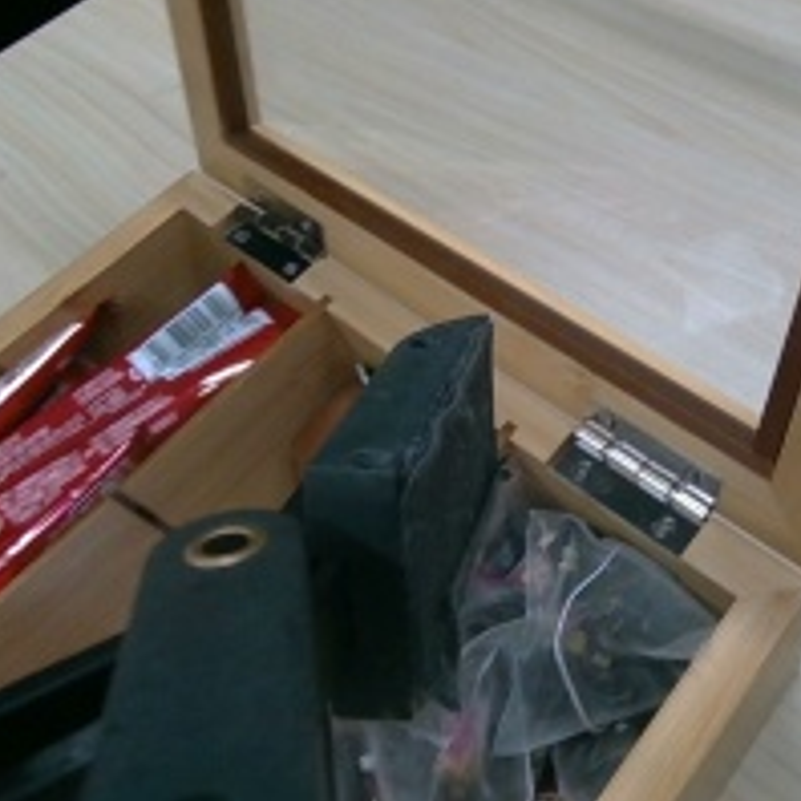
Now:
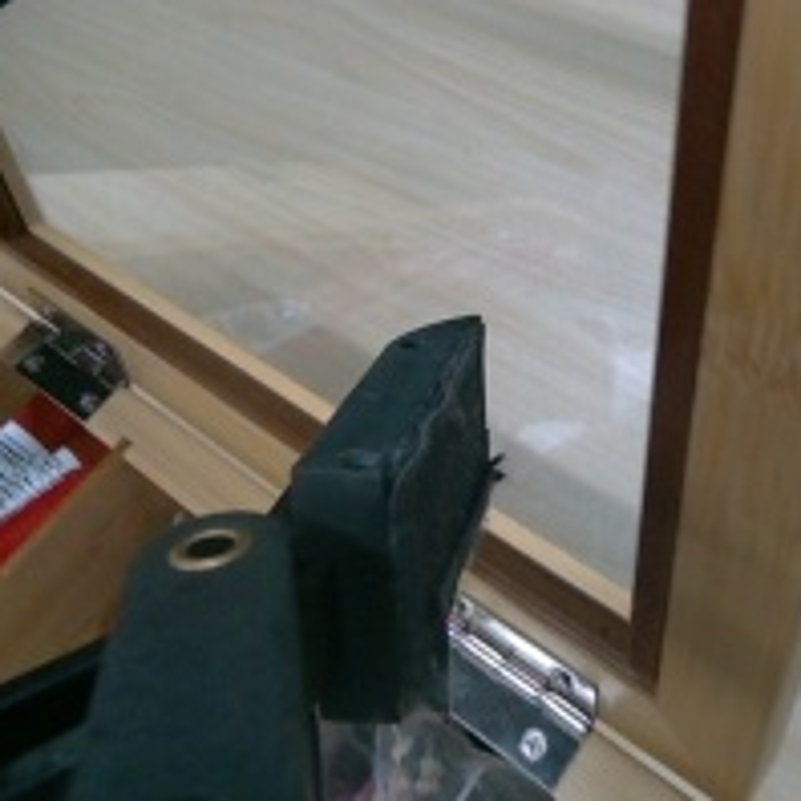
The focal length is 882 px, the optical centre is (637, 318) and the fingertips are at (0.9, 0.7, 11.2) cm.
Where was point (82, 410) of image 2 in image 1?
[287, 274]
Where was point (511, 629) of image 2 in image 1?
[653, 440]
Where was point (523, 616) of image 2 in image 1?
[669, 425]
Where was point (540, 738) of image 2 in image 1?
[669, 522]
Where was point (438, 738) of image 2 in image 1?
[577, 530]
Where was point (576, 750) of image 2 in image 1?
[696, 532]
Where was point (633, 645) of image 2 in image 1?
[757, 444]
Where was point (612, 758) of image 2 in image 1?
[724, 536]
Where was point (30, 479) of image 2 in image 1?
[234, 328]
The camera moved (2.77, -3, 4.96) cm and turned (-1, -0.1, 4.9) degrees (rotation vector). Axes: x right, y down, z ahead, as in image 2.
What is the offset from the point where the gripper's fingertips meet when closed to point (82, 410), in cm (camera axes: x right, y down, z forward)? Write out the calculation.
Same point in image 1: (287, 274)
Lens distortion: small
Without the rotation = (287, 274) rotated by (1, 0.1, -4.9) degrees = (285, 289)
Disparity in x = 285 - 82 = 203 px
Pixels from centre = 285 - 637 = -352 px
Depth = (focal length * move right - pixels from centre * move ahead) / disparity = (882 * 2.77 - (-352) * 4.96) / 203 = (2443.14 - (-1745.92)) / 203 = 4189.06 / 203 = 20.6 cm
Right of the camera = (x - centre x) * depth / focal length = (82 - 637) * 20.6 / 882 = -13.0 cm
Down from the camera = (y - centre y) * depth / focal length = (410 - 318) * 20.6 / 882 = 2.1 cm
From the fingertips = (right, down, depth) - fingertips = (-13.0, 2.1, 20.6) - (0.9, 0.7, 11.2) = (-13.9, 1.4, 9.4) cm
Would the fingertips close on that exact spot? no
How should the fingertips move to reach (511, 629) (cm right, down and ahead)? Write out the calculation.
Same point in image 1: (653, 440)
Lens distortion: small
Without the rotation = (653, 440) rotated by (1, 0.1, -4.9) degrees = (664, 422)
Disparity in y = 422 - 629 = -207 px
Pixels from centre = 422 - 318 = 104 px
Depth = (focal length * move down - pixels from centre * move ahead) / disparity = (882 * (-3) - 104 * 4.96) / (-207) = (-2646 - 515.84) / (-207) = -3161.84 / (-207) = 15.3 cm
Right of the camera = (x - centre x) * depth / focal length = (511 - 637) * 15.3 / 882 = -2.2 cm
Down from the camera = (y - centre y) * depth / focal length = (629 - 318) * 15.3 / 882 = 5.4 cm
From the fingertips = (right, down, depth) - fingertips = (-2.2, 5.4, 15.3) - (0.9, 0.7, 11.2) = (-3.1, 4.7, 4.1) cm
Would the fingertips close on that exact spot? no
